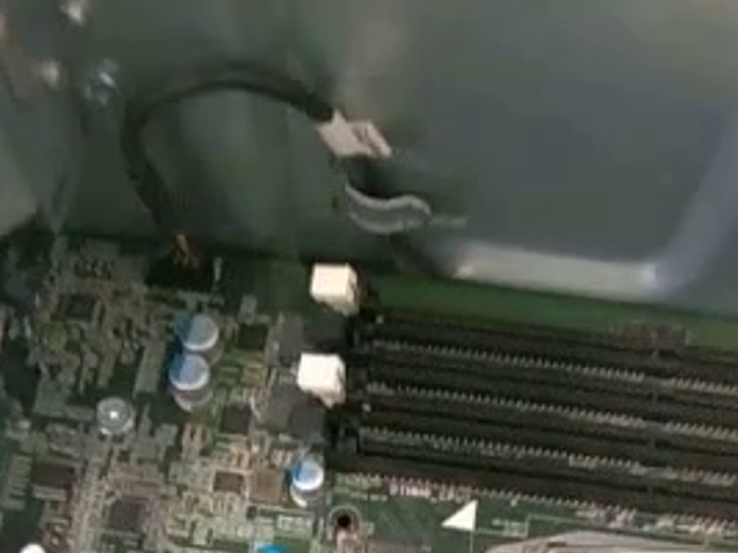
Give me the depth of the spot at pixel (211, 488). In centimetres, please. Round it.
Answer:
About 22 cm.
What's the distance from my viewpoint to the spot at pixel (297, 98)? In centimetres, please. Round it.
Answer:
About 20 cm.
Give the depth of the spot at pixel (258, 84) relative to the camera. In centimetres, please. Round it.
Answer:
About 19 cm.
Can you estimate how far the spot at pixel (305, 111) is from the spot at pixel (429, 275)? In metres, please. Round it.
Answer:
About 0.06 m.
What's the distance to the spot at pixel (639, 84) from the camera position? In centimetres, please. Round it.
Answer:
About 19 cm.
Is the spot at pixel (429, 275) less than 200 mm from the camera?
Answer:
Nope.
